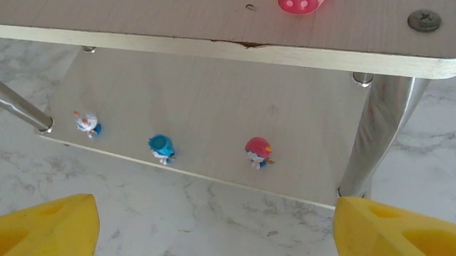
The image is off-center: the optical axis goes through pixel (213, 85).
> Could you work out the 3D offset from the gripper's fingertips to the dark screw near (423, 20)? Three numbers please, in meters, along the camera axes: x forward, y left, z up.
(0.045, -0.088, 0.064)
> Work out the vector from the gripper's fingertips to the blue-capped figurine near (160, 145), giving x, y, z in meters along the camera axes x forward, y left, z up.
(0.321, 0.067, -0.039)
